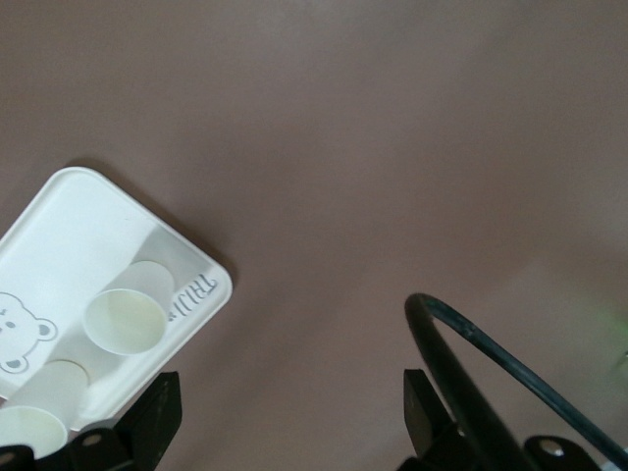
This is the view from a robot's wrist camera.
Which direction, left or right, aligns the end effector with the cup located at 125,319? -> Left.
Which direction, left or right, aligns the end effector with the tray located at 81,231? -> Left.
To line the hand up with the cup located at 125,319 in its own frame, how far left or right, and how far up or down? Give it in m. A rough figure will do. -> Left 0.17 meters; down 0.04 meters.
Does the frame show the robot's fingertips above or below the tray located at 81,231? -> Below.
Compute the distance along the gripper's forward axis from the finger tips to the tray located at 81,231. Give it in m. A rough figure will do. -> Roughly 0.24 meters.
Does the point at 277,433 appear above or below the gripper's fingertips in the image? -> Below.
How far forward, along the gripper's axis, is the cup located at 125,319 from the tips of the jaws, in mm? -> Roughly 203 millimeters.
